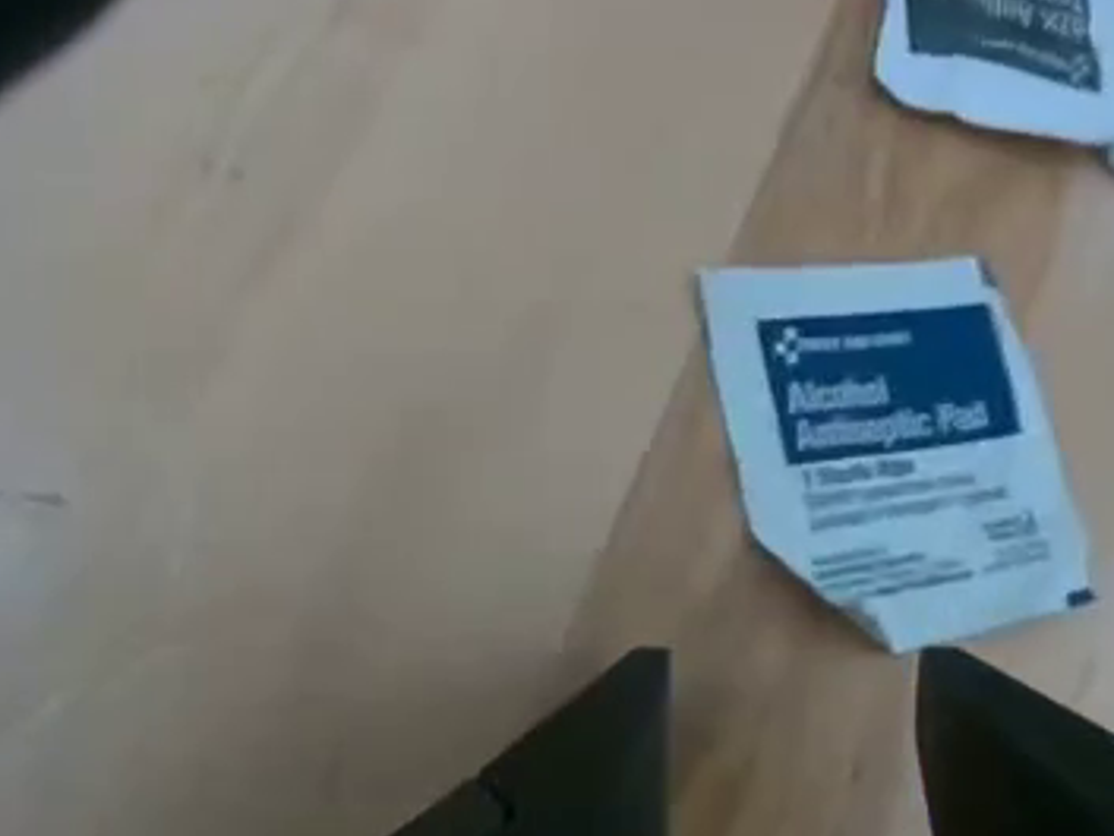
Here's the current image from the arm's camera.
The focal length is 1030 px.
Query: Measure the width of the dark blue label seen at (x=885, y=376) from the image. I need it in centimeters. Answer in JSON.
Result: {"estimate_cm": 1.9}
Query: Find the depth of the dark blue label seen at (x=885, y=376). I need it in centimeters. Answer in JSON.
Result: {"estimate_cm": 13.3}
